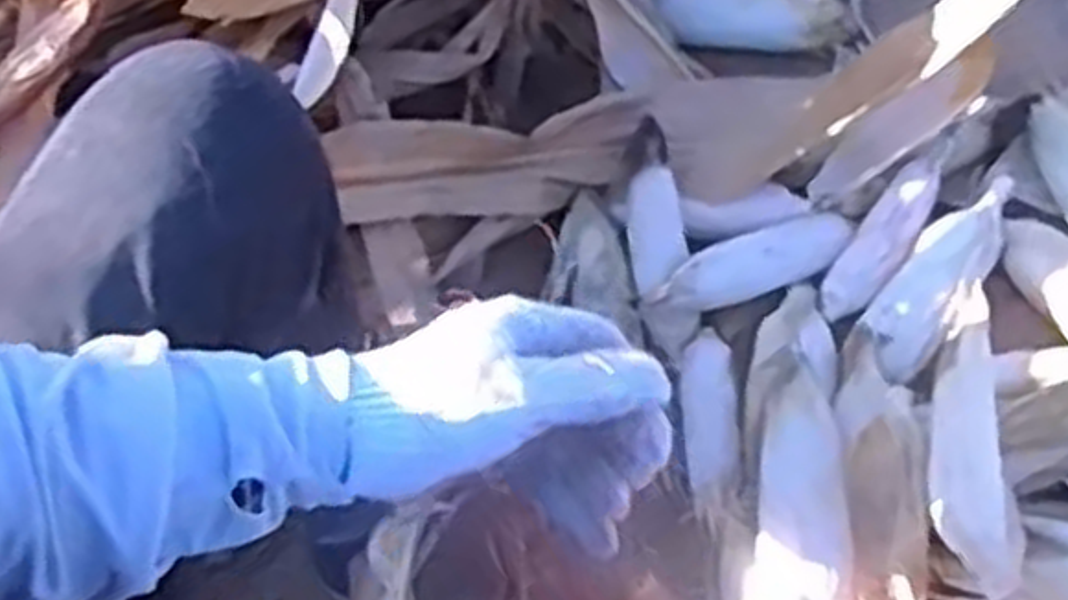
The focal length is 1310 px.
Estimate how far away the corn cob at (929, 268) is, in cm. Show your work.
Endpoints: (1009, 180), (878, 360)
Actual size ≈ 18.4 cm
Size in pixels = √((1009 − 878)² + (360 − 180)²) = 223 px
Depth = focal length × actual size ÷ size in pixels = 1310 × 18.4 ÷ 223 = 108.1 cm
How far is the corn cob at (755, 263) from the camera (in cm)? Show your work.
Endpoints: (659, 299), (852, 229)
Actual size ≈ 16.9 cm
Size in pixels = √((852 − 659)² + (299 − 229)²) = 205 px
Depth = focal length × actual size ÷ size in pixels = 1310 × 16.9 ÷ 205 = 108.0 cm
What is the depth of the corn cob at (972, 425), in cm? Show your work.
Endpoints: (957, 299), (1002, 599)
Actual size ≈ 20.5 cm
Size in pixels = √((1002 − 957)² + (599 − 299)²) = 303 px
Depth = focal length × actual size ÷ size in pixels = 1310 × 20.5 ÷ 303 = 88.6 cm
